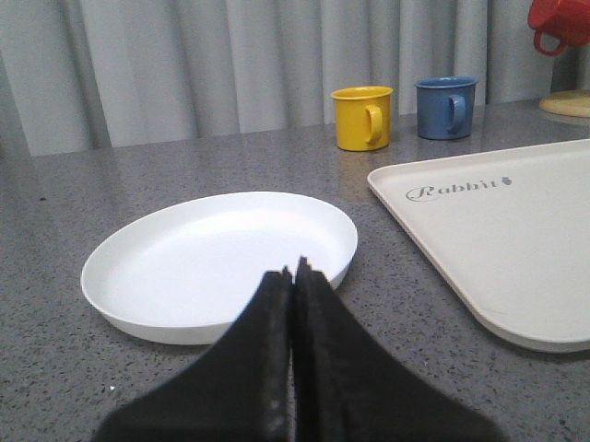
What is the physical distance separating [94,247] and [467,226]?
304 millimetres

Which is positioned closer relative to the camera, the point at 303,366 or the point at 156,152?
the point at 303,366

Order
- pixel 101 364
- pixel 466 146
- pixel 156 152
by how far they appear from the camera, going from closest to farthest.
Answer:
pixel 101 364 → pixel 466 146 → pixel 156 152

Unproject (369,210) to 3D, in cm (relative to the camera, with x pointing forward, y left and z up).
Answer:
(40.0, -6.5, -0.9)

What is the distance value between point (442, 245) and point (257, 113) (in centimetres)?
46.4

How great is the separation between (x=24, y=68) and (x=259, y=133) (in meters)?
0.349

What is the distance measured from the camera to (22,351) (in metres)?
0.260

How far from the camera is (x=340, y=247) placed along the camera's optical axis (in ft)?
1.067

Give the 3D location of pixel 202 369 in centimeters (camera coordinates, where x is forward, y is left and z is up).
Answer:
(7.2, 1.5, -2.7)

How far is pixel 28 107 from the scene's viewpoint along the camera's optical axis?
2.213ft

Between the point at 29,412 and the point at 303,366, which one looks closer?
the point at 303,366

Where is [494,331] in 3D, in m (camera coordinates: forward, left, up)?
(0.229, -0.100, -0.066)

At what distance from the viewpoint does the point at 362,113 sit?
0.547 meters

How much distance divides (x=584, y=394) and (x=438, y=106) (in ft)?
1.397

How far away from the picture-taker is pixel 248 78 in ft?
2.295

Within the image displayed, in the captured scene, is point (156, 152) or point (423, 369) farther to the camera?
point (156, 152)

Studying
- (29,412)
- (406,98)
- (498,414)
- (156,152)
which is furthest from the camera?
(406,98)

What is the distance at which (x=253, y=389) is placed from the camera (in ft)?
0.218

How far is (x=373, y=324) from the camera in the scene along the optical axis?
25.2 cm

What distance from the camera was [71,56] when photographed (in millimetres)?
674

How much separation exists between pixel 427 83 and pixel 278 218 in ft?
1.118

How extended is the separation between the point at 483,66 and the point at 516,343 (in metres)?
0.616

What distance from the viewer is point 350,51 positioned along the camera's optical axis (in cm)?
70.8
